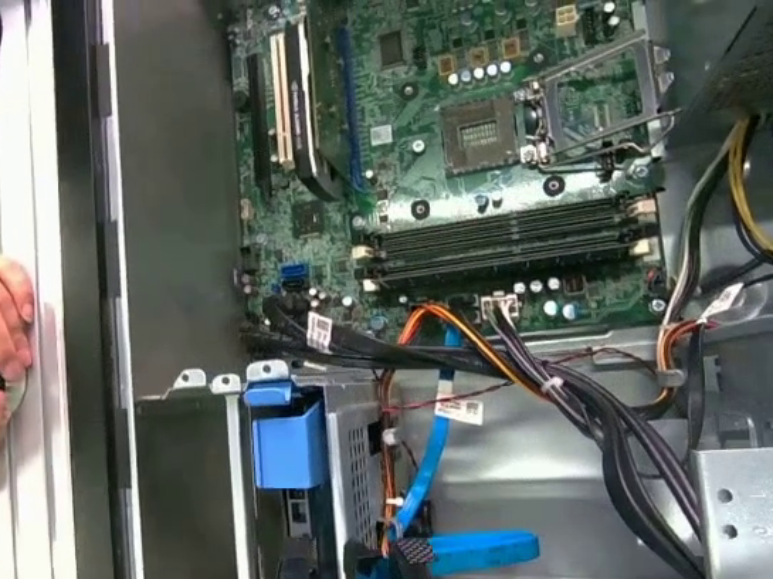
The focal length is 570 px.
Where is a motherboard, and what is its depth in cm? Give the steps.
Pixel: (453, 152)
Edges: (240, 169), (661, 169)
Size in the image = 661 − 240 = 421 px
Actual size ≈ 25.4 cm
Depth = focal length × actual size / size in the image = 570 × 25.4 / 421 = 34.4 cm
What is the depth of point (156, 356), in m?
0.251
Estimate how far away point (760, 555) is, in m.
0.156
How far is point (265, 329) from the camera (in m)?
0.349
